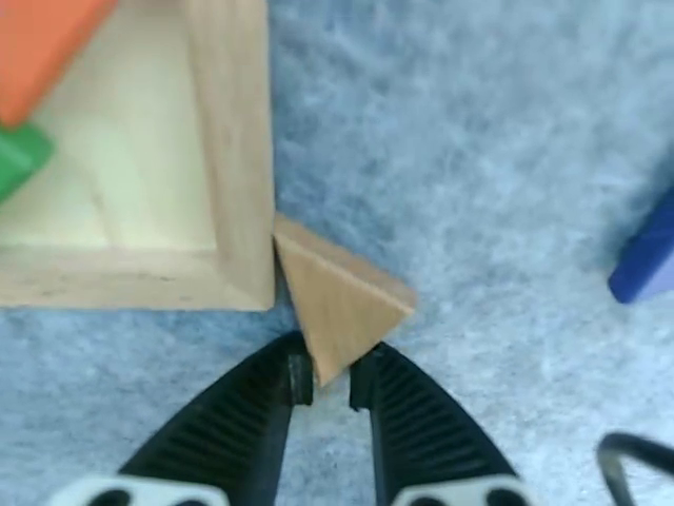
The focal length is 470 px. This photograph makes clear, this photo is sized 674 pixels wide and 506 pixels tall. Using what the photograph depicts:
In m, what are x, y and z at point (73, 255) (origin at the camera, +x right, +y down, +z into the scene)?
(-0.050, 0.000, 0.087)

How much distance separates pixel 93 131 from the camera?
2.96 inches

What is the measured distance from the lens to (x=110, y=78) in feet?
0.23

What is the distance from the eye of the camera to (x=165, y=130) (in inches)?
2.97

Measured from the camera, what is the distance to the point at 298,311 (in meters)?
0.10

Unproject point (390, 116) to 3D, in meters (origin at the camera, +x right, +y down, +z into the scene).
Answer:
(0.007, -0.022, 0.077)

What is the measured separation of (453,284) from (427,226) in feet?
0.06

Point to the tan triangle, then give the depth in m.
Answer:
[343,300], 0.094 m

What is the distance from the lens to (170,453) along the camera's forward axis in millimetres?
81

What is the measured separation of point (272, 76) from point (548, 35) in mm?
41

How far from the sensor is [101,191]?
82mm

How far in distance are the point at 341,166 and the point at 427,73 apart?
0.02 metres

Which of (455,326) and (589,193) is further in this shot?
(455,326)

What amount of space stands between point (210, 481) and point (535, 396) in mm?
96

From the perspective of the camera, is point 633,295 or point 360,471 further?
point 360,471

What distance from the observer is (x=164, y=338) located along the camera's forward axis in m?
0.11

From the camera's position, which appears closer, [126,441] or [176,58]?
[176,58]

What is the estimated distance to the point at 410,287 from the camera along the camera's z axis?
0.342 ft
